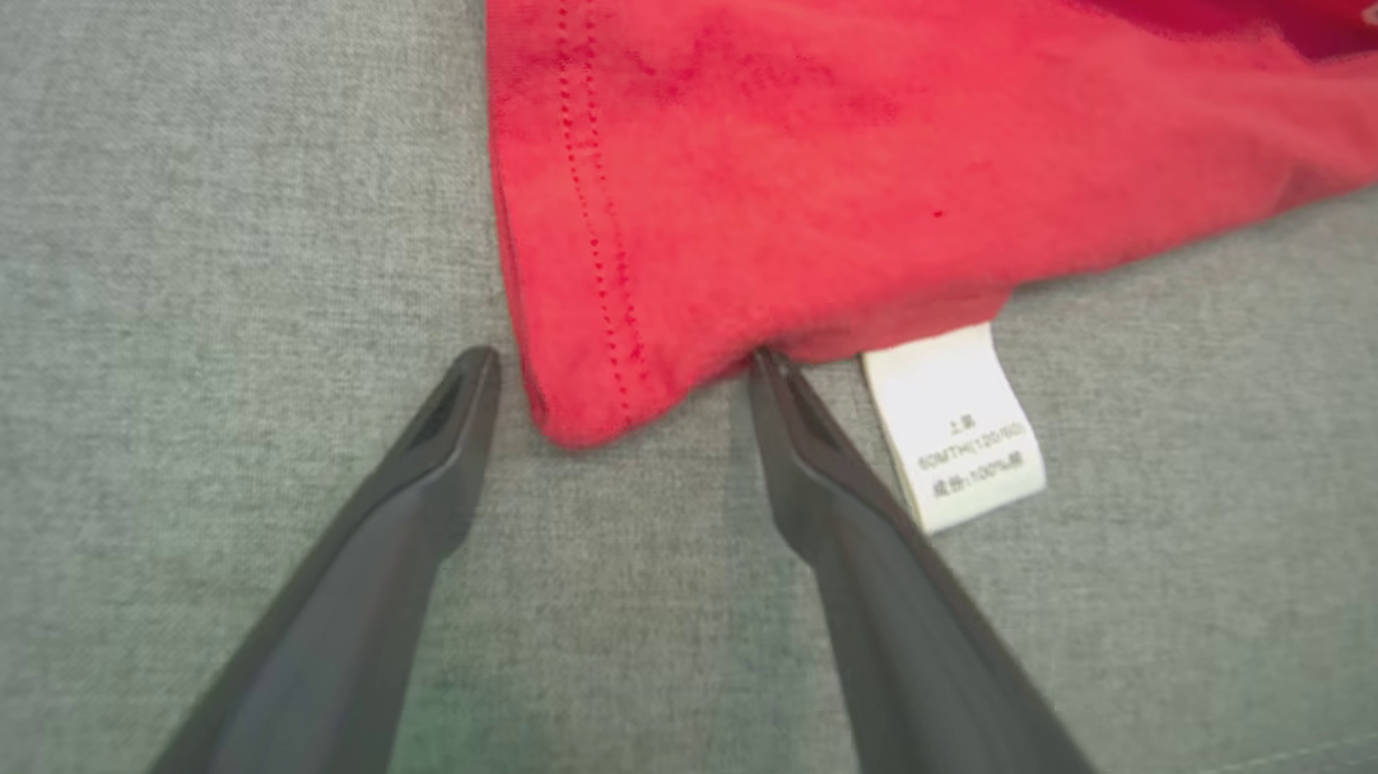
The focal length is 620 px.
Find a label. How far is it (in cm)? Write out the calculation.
Pixel: (955, 430)
Endpoints: (929, 339), (983, 513)
Size in the image = sqrt((983 - 929)**2 + (513 - 339)**2) = 182 px
Physical size ~ 3.1 cm
Distance from the camera = focal length * physical size / size in the image = 620 * 3.1 / 182 = 10.6 cm
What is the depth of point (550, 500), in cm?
9.6
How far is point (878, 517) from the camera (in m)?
0.071
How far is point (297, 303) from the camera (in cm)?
9.8
